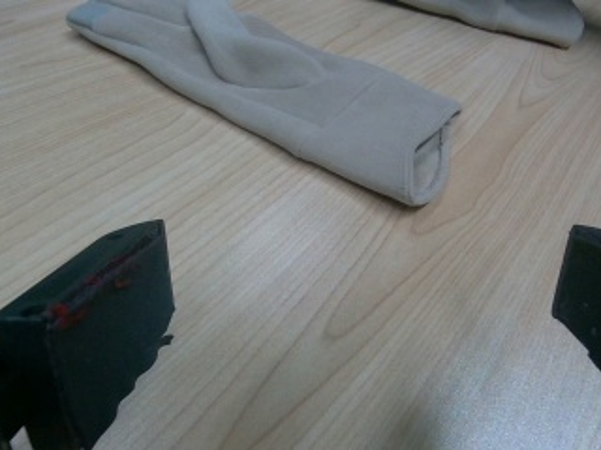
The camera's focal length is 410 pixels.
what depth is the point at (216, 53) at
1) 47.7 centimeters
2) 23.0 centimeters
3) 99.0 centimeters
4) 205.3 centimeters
2
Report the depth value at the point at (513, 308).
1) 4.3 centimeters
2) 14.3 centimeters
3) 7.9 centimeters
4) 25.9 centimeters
2
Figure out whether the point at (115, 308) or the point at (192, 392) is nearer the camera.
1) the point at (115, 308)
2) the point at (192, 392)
1
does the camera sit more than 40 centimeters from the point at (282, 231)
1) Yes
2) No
2
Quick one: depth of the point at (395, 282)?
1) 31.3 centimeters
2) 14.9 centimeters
2
